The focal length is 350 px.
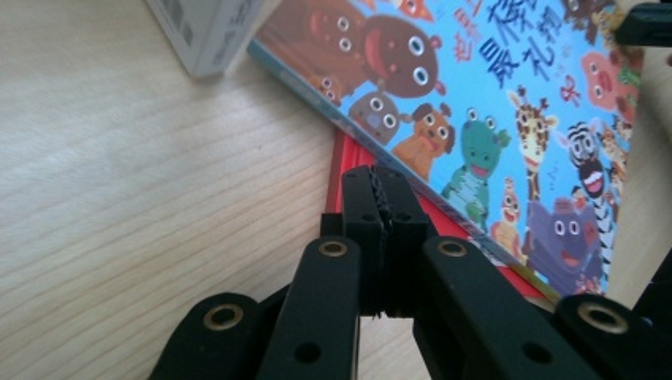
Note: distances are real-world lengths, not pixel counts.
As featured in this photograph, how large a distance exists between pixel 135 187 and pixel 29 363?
6.1 cm

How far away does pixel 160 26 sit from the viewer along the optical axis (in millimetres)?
136

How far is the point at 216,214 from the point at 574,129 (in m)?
0.235

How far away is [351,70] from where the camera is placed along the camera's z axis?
150 millimetres

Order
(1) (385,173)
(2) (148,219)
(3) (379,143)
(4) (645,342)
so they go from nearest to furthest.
(4) (645,342) < (1) (385,173) < (2) (148,219) < (3) (379,143)

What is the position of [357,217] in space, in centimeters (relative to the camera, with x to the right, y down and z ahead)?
(0.5, 0.6, 8.1)

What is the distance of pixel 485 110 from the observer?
18.9 cm

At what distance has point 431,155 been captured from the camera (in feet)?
0.542

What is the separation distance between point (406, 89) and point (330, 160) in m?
0.050

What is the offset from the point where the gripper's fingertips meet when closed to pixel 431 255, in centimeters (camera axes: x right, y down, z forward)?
(1.0, 1.2, -4.1)

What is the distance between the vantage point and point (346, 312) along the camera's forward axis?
5.6 centimetres

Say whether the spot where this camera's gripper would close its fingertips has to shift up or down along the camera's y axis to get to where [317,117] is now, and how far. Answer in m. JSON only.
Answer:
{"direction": "up", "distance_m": 0.036}

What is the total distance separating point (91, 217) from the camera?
0.117 meters

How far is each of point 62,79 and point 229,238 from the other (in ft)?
0.262

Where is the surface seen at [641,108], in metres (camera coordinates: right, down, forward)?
(0.296, -0.079, 0.331)

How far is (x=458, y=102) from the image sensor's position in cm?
18.0

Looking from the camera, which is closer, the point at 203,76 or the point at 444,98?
the point at 203,76

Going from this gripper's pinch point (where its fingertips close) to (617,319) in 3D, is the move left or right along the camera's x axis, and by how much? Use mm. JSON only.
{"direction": "right", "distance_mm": 37}

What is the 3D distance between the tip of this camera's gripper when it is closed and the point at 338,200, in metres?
0.043

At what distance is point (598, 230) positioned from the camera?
226 mm

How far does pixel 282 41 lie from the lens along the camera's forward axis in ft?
0.448

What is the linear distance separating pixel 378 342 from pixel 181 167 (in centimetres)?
11.7

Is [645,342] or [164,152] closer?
[645,342]

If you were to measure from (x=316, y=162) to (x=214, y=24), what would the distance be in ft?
0.238

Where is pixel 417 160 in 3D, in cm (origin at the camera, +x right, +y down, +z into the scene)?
(3.8, -1.4, 16.1)

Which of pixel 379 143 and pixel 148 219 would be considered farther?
pixel 379 143

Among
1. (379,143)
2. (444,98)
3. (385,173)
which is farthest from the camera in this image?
(444,98)
